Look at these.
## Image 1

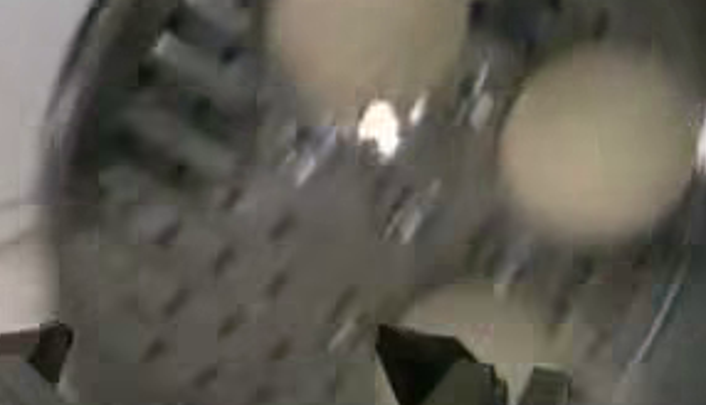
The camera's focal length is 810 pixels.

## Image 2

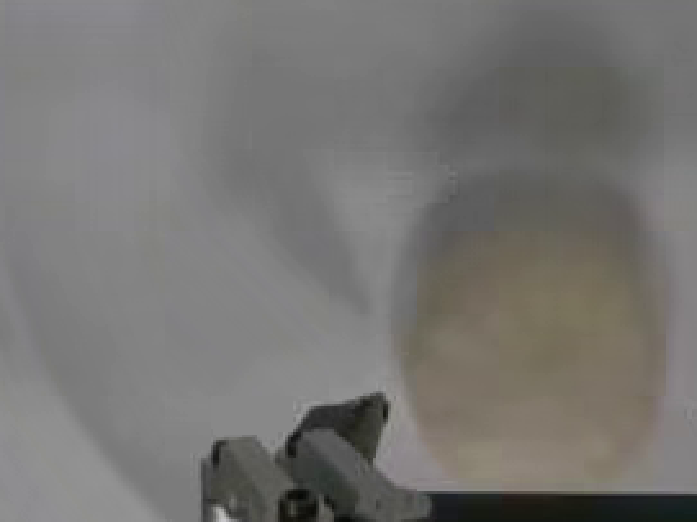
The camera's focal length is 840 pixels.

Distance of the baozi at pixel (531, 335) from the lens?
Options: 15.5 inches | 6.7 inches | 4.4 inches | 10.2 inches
10.2 inches
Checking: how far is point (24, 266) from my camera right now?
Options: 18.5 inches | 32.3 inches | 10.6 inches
10.6 inches
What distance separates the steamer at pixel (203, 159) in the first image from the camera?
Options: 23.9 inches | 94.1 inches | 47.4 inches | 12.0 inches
12.0 inches
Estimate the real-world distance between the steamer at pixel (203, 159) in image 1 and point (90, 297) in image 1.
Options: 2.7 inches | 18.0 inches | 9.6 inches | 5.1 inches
2.7 inches
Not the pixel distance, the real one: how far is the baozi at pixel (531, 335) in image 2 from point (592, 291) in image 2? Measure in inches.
0.9 inches
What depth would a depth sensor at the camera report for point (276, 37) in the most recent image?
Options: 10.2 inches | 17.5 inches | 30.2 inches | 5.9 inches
10.2 inches
